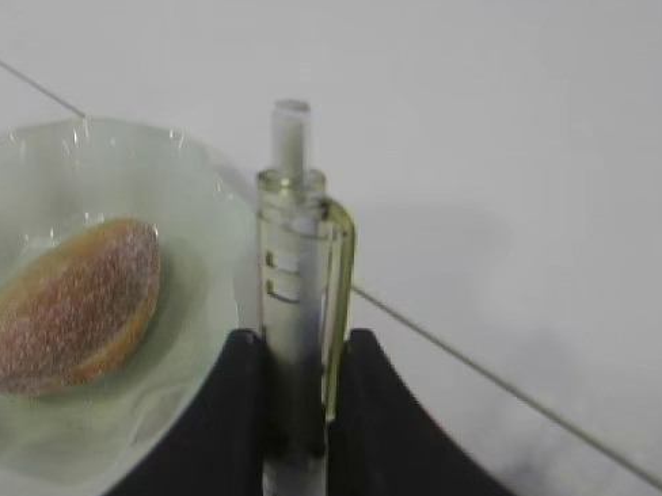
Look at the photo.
Between the spot at pixel column 579, row 285 and the spot at pixel column 49, row 340, the object deeper in the scene is the spot at pixel column 579, row 285.
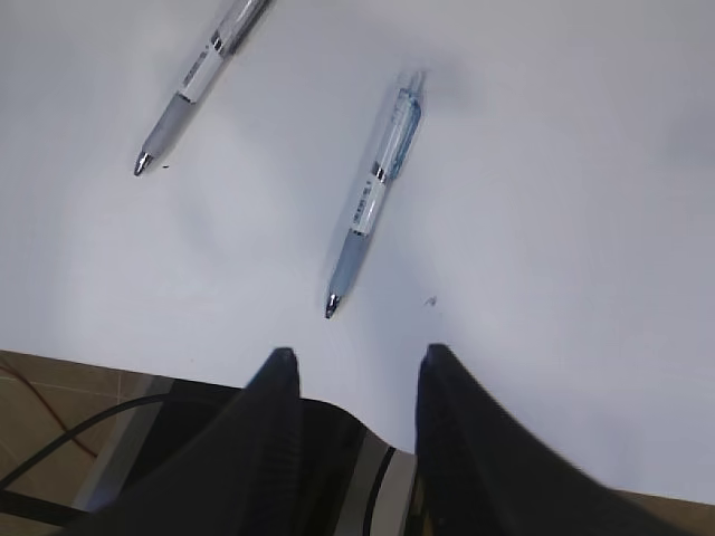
Between the spot at pixel column 268, row 443 and the spot at pixel column 527, row 328, the object deeper in the scene is the spot at pixel column 527, row 328.
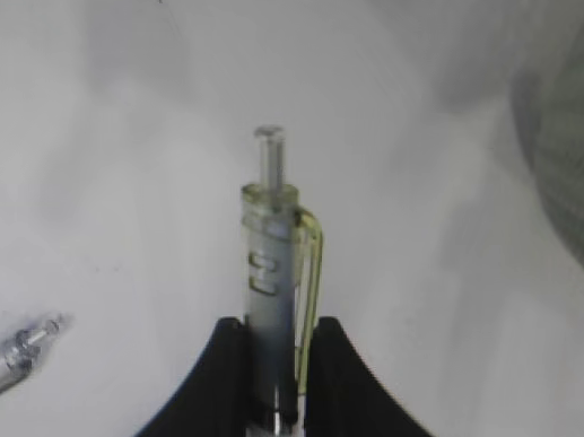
Between the spot at pixel column 451, row 49 and the spot at pixel column 125, row 375, the object deeper in the scene is the spot at pixel column 125, row 375.
